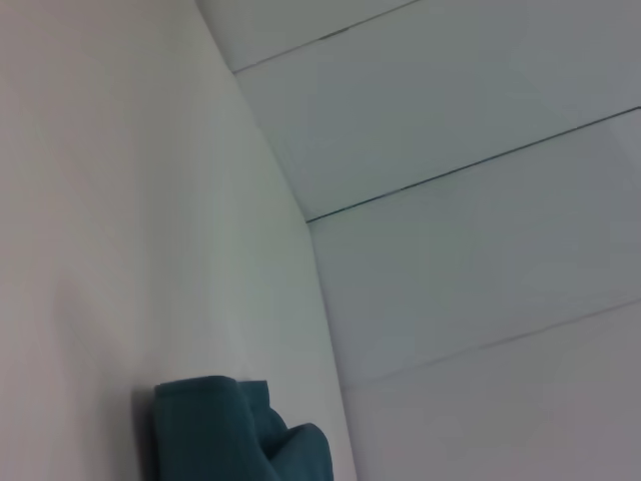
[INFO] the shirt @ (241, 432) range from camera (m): 0.320
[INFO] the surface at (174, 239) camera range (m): 0.492
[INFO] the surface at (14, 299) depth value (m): 0.273
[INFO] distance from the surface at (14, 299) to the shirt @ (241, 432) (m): 0.129
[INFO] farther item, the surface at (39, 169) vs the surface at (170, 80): surface at (170, 80)
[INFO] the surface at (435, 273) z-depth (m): 1.098
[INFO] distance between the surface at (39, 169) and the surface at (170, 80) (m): 0.326
